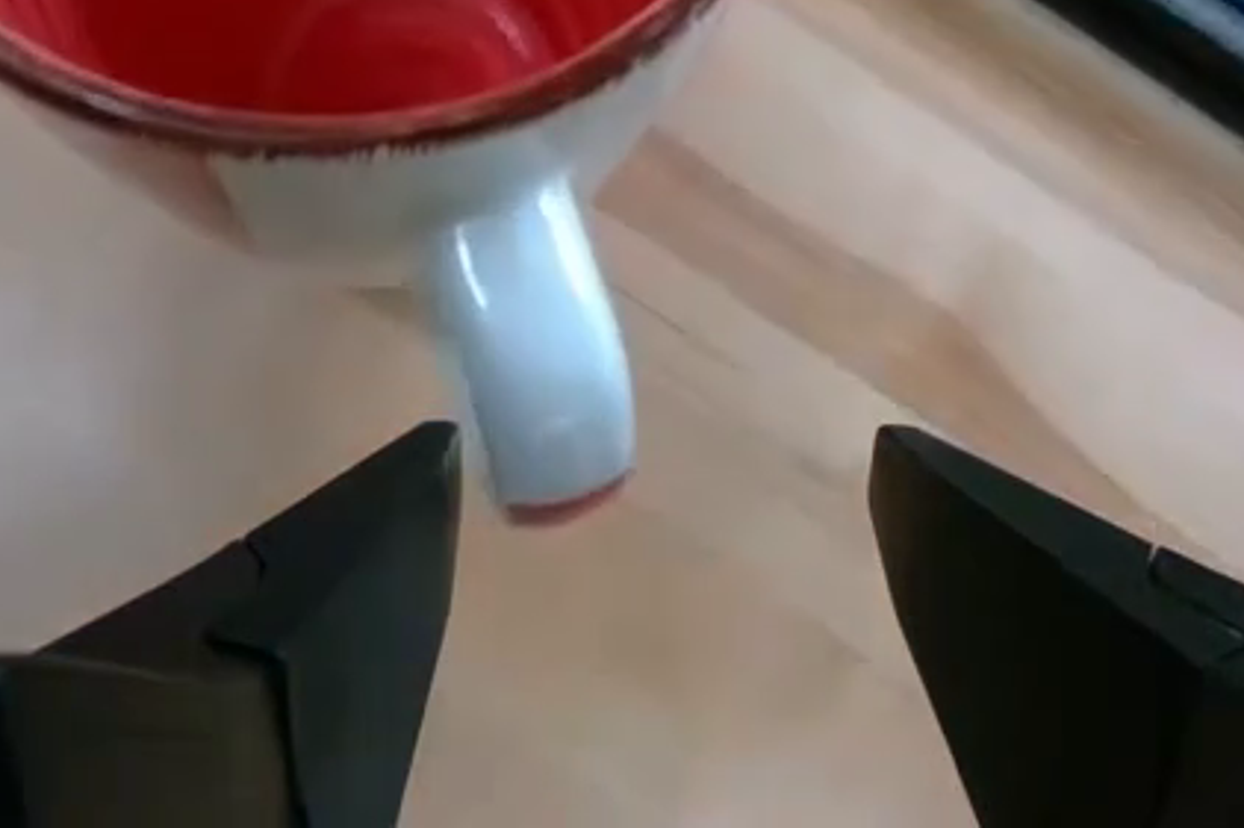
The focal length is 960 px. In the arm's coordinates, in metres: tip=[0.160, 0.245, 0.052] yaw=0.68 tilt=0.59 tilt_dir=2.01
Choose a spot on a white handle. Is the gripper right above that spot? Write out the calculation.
White handle: at (514, 281)
Where the gripper would land: (600, 489)
Gap right in the picture ≈ -0.021 m
Gap up in the picture ≈ 0.017 m
Picture right, in the arm's axes = (cos(yaw), sin(yaw)) = (cos(0.68), sin(0.68)) = (0.778, 0.629)
Picture up, in the arm's axes = (-sin(yaw), cos(yaw)) = (-0.629, 0.778)
Move = gap right × picture right + gap up × picture up = -0.021 × (0.778, 0.629) + 0.017 × (-0.629, 0.778) = (-0.027, 0.000) m
New position = tip + move = (0.160, 0.245) + (-0.027, 0.000) = (0.133, 0.245) m
Distance to move = √((-0.027)² + 0.000²) = 0.027 m
Lined up (within 0.02 m)? 0.027 ≥ 0.02, so no
